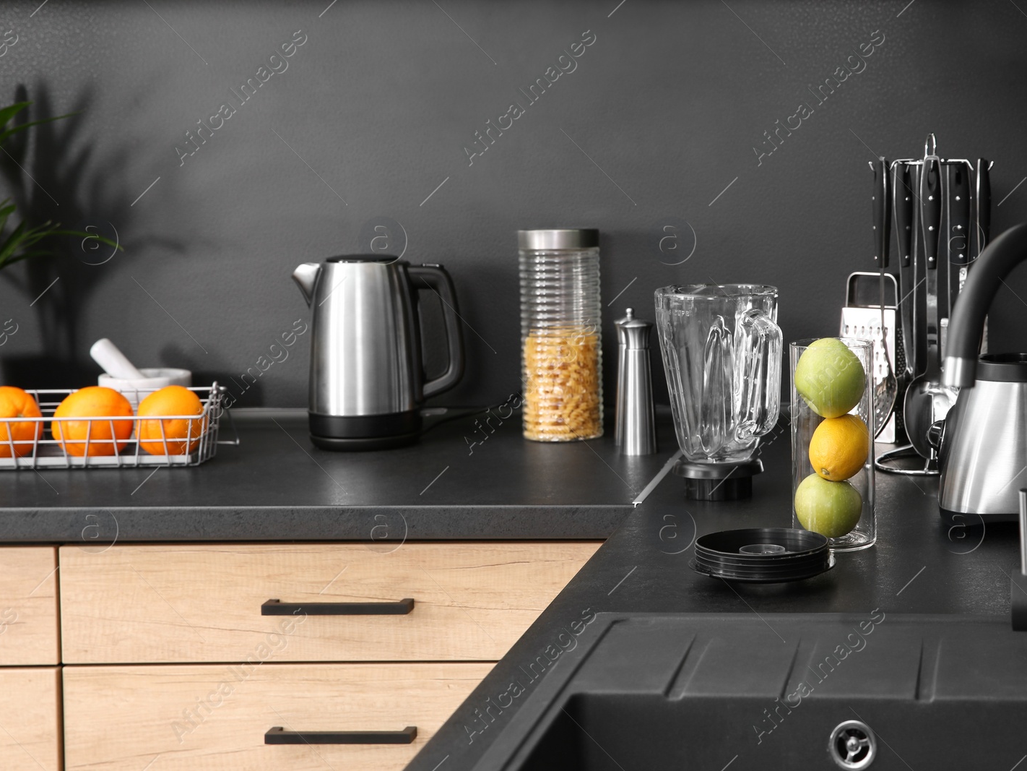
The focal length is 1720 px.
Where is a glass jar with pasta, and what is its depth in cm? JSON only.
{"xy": [561, 333], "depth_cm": 207.3}
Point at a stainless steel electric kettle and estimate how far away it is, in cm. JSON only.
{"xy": [371, 349], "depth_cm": 200.9}
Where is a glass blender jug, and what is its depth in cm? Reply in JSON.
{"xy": [721, 379], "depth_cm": 186.4}
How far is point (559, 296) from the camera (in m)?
2.133
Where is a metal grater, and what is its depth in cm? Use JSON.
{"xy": [872, 331], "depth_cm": 198.0}
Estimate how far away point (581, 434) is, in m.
2.078
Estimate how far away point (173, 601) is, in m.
1.778
